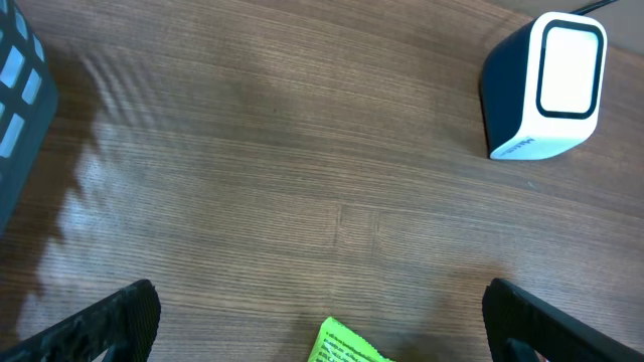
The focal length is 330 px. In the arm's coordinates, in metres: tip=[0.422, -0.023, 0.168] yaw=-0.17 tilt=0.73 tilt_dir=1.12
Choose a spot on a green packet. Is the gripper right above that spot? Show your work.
Green packet: at (340, 346)
Spot straight below the gripper: (267, 274)
Gap right in the picture ≈ 0.057 m
Gap up in the picture ≈ -0.052 m
Picture right, in the arm's axes = (cos(yaw), sin(yaw)) = (cos(-0.17), sin(-0.17)) = (0.986, -0.169)
Picture up, in the arm's axes = (-sin(yaw), cos(yaw)) = (0.169, 0.986)
Move = gap right · picture right + gap up · picture up = 0.057 · (0.986, -0.169) + (-0.052) · (0.169, 0.986) = (0.047, -0.061) m
New position = tip + move = (0.422, -0.023) + (0.047, -0.061) = (0.469, -0.084) m
Length of the move = √(0.047² + (-0.061)²) = 0.077 m
Lined up (within 0.02 m)? 0.077 ≥ 0.02, so no
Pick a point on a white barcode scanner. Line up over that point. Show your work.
White barcode scanner: at (541, 75)
Spot straight below the gripper: (267, 274)
Gap right in the picture ≈ 0.229 m
Gap up in the picture ≈ 0.174 m
Picture right, in the arm's axes = (cos(yaw), sin(yaw)) = (cos(-0.17), sin(-0.17)) = (0.986, -0.169)
Picture up, in the arm's axes = (-sin(yaw), cos(yaw)) = (0.169, 0.986)
Move = gap right · picture right + gap up · picture up = 0.229 · (0.986, -0.169) + 0.174 · (0.169, 0.986) = (0.255, 0.133) m
New position = tip + move = (0.422, -0.023) + (0.255, 0.133) = (0.677, 0.110) m
Length of the move = √(0.255² + 0.133²) = 0.288 m
Lined up before the move (within 0.02 m)? 0.288 ≥ 0.02, so no
